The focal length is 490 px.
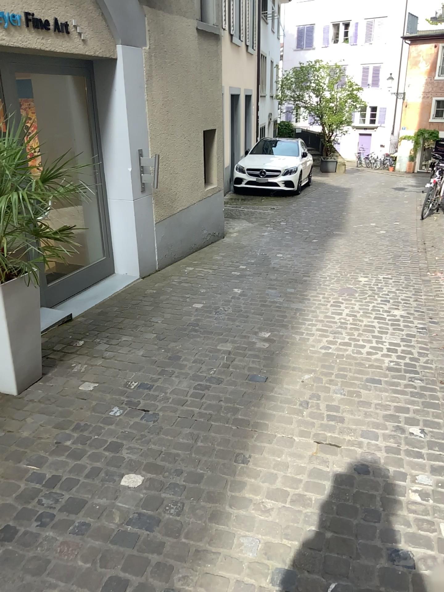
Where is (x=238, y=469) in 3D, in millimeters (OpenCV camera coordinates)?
(80, 839, 2295)

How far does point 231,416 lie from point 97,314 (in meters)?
1.89

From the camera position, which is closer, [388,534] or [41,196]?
[388,534]

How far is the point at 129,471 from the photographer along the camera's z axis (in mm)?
2262

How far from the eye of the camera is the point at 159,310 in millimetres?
4277

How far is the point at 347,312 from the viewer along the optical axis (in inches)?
169

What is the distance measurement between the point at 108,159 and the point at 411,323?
3075 millimetres

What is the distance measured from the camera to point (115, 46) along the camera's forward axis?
4238mm

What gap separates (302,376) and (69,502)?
64.5 inches

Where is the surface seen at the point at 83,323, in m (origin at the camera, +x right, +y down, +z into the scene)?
(-1.12, 0.28, 3.99)

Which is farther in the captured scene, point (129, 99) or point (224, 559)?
point (129, 99)

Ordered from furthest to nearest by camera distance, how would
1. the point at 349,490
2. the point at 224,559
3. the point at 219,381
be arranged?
the point at 219,381 → the point at 349,490 → the point at 224,559

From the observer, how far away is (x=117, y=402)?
9.30 ft

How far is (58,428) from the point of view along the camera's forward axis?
2.58m

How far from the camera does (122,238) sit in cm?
491

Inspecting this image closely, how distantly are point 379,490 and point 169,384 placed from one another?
4.56 feet

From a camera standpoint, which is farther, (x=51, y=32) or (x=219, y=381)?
(x=51, y=32)

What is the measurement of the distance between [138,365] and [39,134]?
2624 mm

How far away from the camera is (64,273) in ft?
14.5

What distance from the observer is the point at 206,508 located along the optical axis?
2.05m

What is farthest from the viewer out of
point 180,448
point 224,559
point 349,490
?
point 180,448

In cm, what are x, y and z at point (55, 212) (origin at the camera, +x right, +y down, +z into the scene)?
(-118, -55, 352)

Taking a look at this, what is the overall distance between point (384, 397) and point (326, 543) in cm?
123
